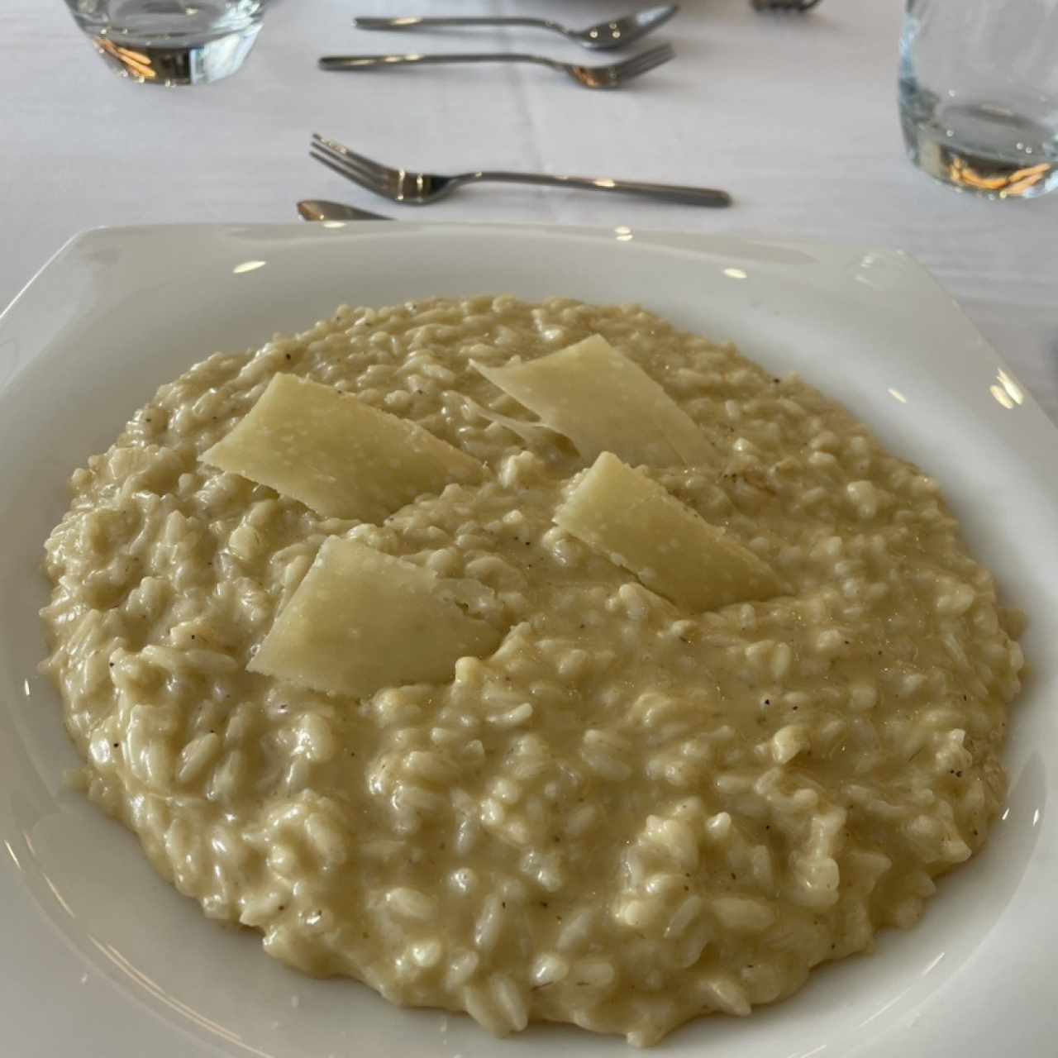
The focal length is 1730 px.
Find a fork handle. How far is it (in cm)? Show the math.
Position in the image: (607, 186)
Edge pixels: (455, 178), (730, 197)
Size in pixels = sqrt((730 - 455)**2 + (197 - 178)**2) = 276 px
Actual size ~ 12.3 cm
Distance = focal length * actual size / size in pixels = 1730 * 12.3 / 276 = 77.1 cm
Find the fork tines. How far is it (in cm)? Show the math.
Position in the image: (350, 164)
Edge pixels: (311, 143), (396, 189)
Size in pixels = sqrt((396 - 311)**2 + (189 - 143)**2) = 97 px
Actual size ~ 4.3 cm
Distance = focal length * actual size / size in pixels = 1730 * 4.3 / 97 = 76.7 cm
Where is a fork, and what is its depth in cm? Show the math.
Position in the image: (445, 186)
Edge pixels: (309, 151), (728, 199)
Size in pixels = sqrt((728 - 309)**2 + (199 - 151)**2) = 422 px
Actual size ~ 18.6 cm
Distance = focal length * actual size / size in pixels = 1730 * 18.6 / 422 = 76.3 cm
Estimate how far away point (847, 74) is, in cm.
89.0
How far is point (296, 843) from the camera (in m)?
0.51
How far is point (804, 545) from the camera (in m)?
0.59
